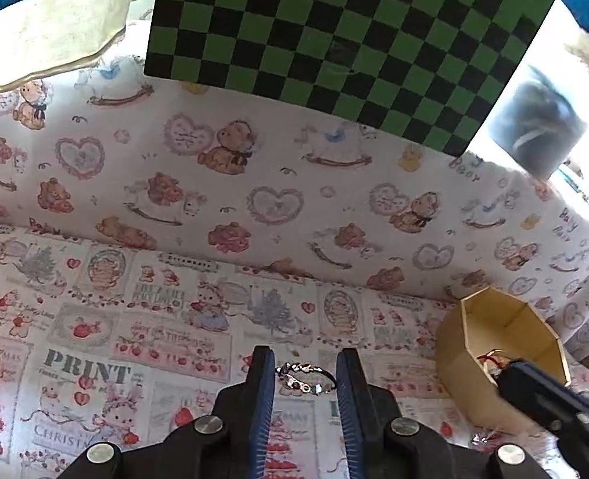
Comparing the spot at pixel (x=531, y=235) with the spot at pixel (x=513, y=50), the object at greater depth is the spot at pixel (x=531, y=235).
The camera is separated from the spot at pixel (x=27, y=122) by 170 mm.
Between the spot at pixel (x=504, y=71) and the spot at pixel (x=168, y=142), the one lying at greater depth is the spot at pixel (x=168, y=142).
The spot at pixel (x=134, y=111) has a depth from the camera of 177 mm.
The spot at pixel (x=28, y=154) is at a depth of 185 mm.
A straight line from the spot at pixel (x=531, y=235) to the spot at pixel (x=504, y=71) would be 171 mm long.
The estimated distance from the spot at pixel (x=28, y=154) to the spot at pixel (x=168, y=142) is 104 mm.
